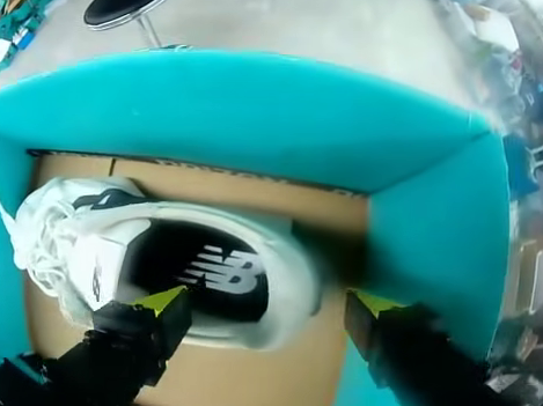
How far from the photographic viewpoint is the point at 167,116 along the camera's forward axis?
4.31 inches

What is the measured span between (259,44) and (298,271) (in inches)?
52.14

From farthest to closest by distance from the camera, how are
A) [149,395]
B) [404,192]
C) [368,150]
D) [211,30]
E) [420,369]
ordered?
[211,30] → [149,395] → [404,192] → [368,150] → [420,369]

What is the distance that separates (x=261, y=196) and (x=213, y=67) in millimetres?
144

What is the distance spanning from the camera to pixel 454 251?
0.09m

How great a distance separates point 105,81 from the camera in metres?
0.08

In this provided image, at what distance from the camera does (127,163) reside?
207 mm

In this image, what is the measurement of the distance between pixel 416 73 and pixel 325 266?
4.877 ft

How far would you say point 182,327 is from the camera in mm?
94

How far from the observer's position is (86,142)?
15.6cm

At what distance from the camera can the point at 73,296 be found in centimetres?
9.8

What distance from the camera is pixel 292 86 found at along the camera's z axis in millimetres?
78

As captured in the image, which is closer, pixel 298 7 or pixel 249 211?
pixel 249 211

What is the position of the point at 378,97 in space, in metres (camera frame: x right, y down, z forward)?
(0.037, -0.037, 0.075)

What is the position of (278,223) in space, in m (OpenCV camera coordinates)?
(0.006, 0.018, 0.207)

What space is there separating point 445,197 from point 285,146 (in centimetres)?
9.3

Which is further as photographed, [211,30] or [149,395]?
[211,30]
